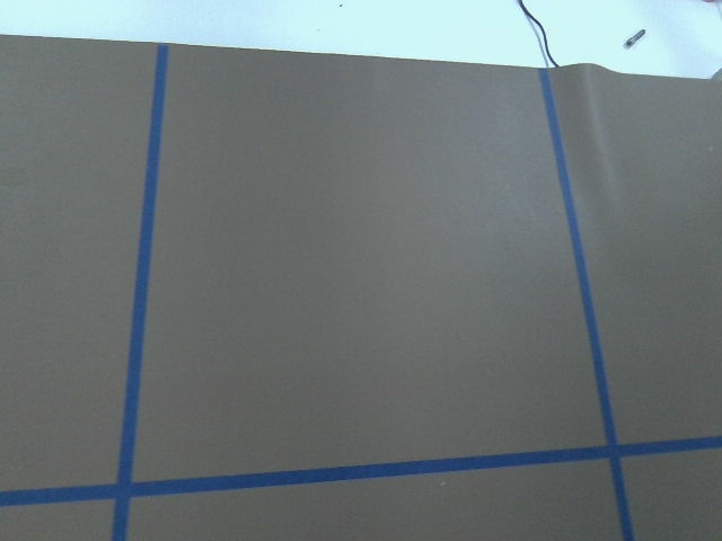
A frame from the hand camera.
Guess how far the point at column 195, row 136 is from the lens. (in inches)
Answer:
Approximately 19.0 inches
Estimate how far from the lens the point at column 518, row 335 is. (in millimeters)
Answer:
Approximately 478 millimeters
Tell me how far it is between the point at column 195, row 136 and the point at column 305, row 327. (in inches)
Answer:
Approximately 8.1 inches
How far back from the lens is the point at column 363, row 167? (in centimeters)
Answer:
Approximately 50.4 centimeters
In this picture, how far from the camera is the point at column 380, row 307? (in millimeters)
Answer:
Approximately 463 millimeters
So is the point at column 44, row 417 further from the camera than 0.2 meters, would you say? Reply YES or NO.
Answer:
YES
